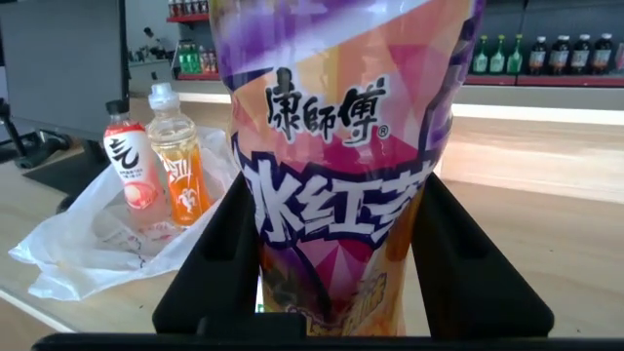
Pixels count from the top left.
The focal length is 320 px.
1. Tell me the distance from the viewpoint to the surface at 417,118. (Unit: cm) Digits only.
7.2
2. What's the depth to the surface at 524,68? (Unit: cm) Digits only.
175.0
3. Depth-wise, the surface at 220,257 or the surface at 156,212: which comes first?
surface at 220,257
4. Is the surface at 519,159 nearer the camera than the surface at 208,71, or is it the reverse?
surface at 519,159
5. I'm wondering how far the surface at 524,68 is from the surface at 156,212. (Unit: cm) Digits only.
197.9
